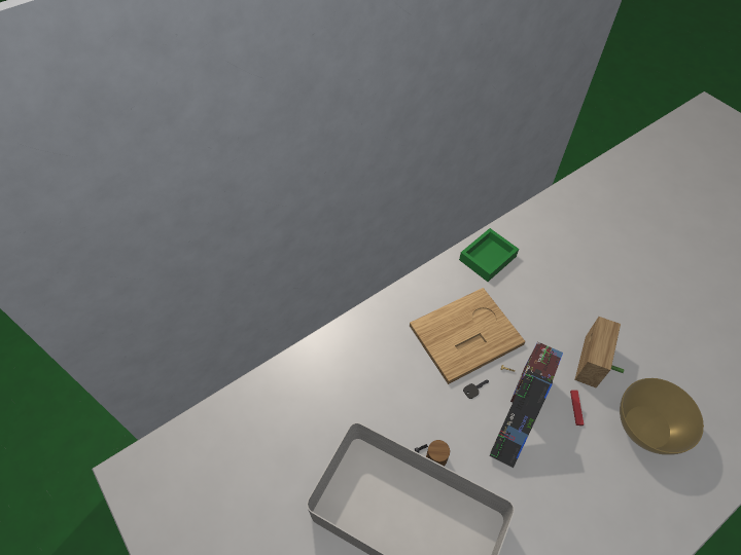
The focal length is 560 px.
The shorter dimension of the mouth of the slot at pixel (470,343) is 22 millimetres.
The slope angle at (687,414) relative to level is 69°.
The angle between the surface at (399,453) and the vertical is 1°.
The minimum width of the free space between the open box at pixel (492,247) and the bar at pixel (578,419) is 267 millimetres.
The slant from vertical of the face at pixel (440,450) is 90°.
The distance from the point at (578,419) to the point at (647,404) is 131 millimetres.
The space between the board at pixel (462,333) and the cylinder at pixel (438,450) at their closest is 118 millimetres.
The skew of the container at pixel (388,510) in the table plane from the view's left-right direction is 28°.
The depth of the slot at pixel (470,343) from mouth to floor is 8 millimetres.
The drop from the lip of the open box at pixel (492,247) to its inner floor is 20 millimetres.
